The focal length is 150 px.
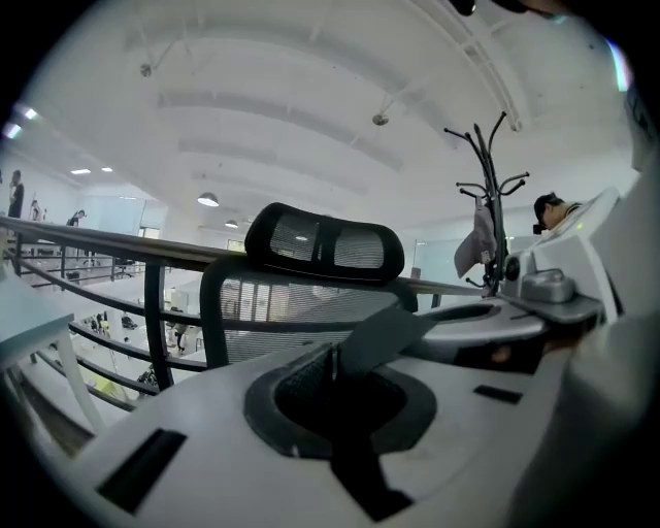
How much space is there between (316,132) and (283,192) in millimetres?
2162

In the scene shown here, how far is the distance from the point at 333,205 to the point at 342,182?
1052 millimetres

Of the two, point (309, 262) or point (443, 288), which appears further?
point (443, 288)

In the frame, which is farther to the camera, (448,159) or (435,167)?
(435,167)

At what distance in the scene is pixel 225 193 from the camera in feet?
12.64

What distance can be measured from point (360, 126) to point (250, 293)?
125.23 inches

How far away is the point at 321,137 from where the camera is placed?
2511 millimetres

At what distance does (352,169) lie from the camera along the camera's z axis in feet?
10.65

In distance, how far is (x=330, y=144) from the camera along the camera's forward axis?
2659 millimetres

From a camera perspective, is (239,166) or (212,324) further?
(239,166)

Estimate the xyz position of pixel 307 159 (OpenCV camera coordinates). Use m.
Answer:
(-0.535, -2.408, 3.100)

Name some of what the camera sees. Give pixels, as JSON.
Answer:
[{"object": "coat stand", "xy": [493, 207]}, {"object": "dark grey bag strap", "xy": [382, 334]}]

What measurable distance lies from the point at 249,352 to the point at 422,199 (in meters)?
4.31

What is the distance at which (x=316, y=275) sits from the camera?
0.35m

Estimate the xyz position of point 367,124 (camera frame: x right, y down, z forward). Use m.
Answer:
(0.619, -2.426, 2.086)

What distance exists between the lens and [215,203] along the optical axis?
2.91m

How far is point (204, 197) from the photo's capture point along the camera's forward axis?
8.811 ft

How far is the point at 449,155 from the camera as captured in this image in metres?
2.11
